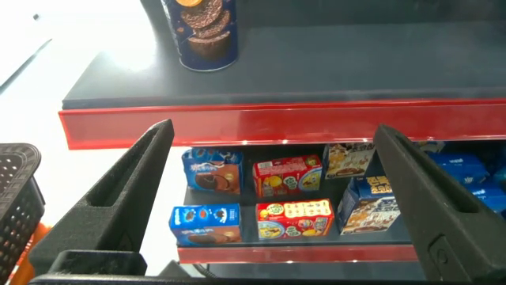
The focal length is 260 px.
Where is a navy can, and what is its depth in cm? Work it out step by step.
Location: (205, 32)
Edge pixels: (173, 36), (236, 36)
Size in pixels = 236 - 173 = 63 px
Actual size: about 6.1 cm
Depth = focal length * actual size / size in pixels = 260 * 6.1 / 63 = 25.2 cm
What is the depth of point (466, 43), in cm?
29.3
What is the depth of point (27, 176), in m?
0.256
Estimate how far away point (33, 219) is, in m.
0.288
